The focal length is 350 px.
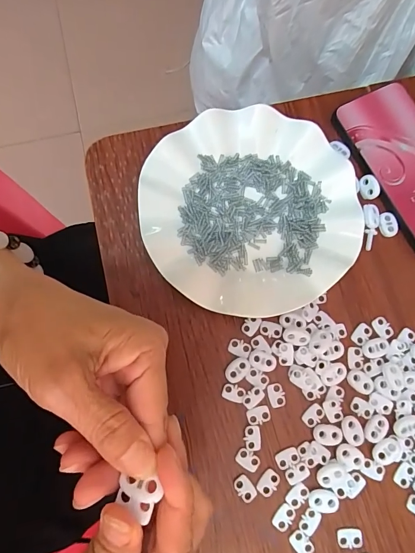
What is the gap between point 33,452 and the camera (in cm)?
23.0

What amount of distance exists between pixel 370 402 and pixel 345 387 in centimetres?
2.3

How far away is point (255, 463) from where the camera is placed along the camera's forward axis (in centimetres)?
28.0

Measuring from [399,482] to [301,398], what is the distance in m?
0.098

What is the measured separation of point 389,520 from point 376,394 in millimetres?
95

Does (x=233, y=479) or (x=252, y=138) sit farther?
(x=252, y=138)

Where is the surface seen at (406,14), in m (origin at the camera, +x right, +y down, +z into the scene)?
(0.299, -0.393, 0.529)

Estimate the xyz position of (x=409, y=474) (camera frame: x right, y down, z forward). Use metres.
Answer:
(0.160, 0.157, 0.279)

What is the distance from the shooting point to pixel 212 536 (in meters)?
0.272

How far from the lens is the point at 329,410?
0.288m

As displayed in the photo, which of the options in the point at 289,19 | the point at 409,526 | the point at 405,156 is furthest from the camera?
the point at 289,19

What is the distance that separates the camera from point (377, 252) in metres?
0.321

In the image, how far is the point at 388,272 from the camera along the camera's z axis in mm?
319

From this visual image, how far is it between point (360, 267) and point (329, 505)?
0.195 meters

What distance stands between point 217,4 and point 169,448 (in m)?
0.772

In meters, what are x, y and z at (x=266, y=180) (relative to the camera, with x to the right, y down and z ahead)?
(0.054, -0.089, 0.325)

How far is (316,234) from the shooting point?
31.0cm

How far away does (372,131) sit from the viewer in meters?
0.333

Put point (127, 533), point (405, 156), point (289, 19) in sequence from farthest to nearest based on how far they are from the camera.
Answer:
point (289, 19), point (405, 156), point (127, 533)

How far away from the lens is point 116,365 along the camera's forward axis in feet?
0.570

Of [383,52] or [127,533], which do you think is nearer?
[127,533]

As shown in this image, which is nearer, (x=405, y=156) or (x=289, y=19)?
(x=405, y=156)

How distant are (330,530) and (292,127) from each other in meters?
0.337
